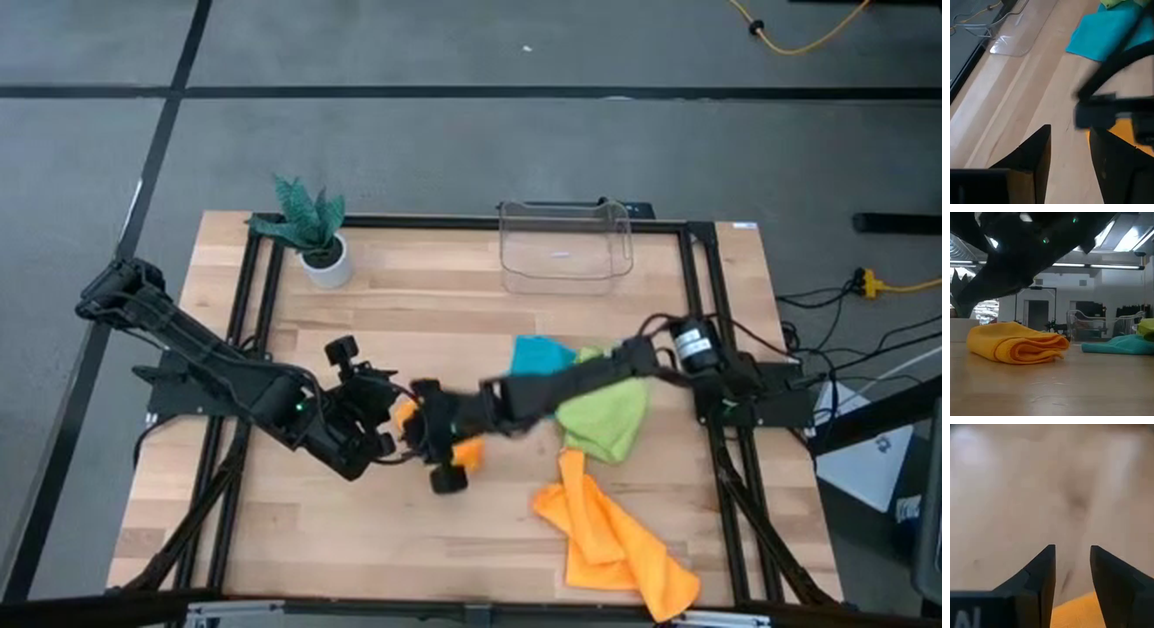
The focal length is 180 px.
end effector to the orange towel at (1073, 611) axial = 0.7 inches
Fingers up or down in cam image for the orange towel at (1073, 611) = Down
